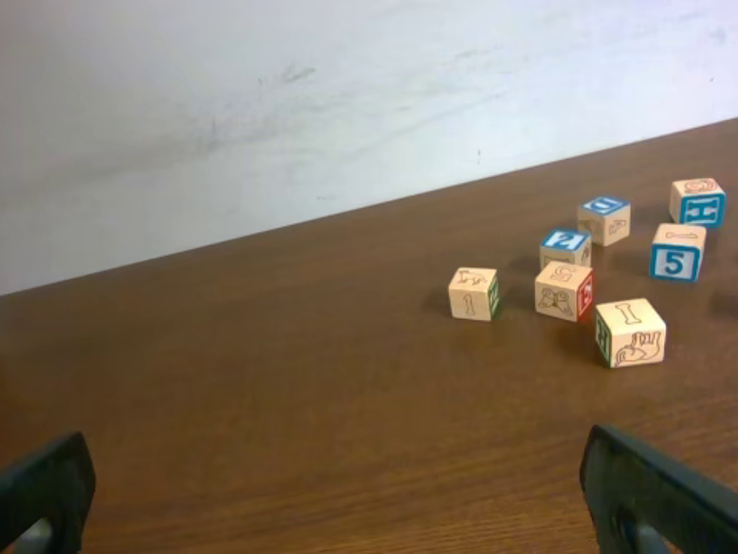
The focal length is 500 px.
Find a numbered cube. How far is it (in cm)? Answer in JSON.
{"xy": [632, 330], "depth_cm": 29.8}
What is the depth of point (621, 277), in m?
0.390
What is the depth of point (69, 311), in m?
0.586
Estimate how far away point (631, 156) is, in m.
0.569
